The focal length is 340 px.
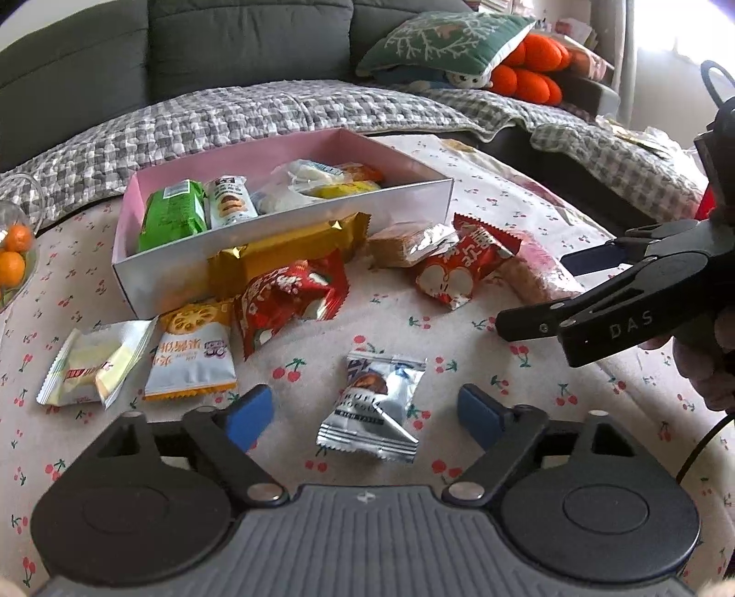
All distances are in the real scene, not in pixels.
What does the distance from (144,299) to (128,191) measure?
140 millimetres

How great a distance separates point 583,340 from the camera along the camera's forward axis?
0.118 meters

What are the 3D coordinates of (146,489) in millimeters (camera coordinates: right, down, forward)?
(-45, 36, 53)

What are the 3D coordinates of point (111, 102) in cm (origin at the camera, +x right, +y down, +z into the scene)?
(-62.4, -51.8, 54.6)

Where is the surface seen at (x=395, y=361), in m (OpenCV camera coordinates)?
(0.015, 0.024, 0.164)

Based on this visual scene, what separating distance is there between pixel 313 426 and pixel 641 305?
149 millimetres

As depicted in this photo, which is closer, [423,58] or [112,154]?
[112,154]

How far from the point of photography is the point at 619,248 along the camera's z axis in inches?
7.55

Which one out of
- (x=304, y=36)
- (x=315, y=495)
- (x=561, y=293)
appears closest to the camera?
(x=315, y=495)

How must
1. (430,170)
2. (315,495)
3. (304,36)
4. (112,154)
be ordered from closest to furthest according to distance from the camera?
(315,495), (430,170), (112,154), (304,36)

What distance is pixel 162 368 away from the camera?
14.9 centimetres

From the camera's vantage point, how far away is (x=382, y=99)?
48.1 cm

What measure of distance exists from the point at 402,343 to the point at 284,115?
37.3 cm

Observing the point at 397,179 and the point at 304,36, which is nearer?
the point at 397,179

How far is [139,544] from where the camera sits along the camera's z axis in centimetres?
3.8

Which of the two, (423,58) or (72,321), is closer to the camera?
(72,321)

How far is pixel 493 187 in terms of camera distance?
36.1cm

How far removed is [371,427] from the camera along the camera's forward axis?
126 millimetres

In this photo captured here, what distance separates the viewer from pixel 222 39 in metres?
0.600

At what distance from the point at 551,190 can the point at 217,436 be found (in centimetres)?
73.6

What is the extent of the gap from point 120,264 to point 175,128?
0.298m

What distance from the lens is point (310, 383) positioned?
0.532ft

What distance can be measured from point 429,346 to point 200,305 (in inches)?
5.41
